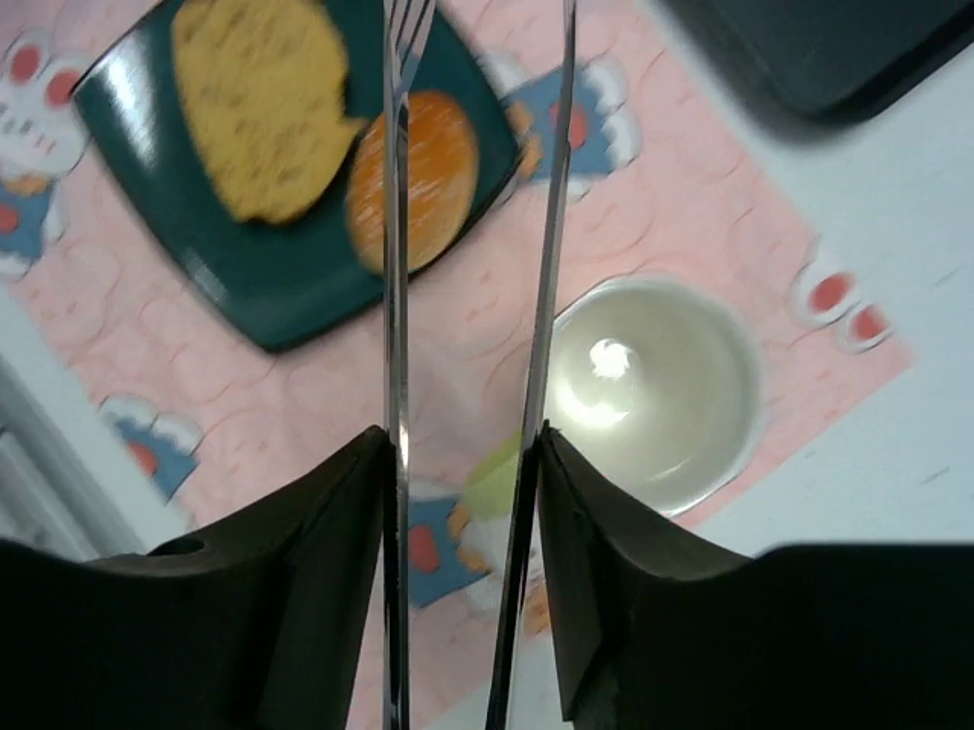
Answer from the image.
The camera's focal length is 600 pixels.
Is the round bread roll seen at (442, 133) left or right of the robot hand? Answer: left
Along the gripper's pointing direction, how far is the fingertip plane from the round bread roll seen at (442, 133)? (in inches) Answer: approximately 6.6 in
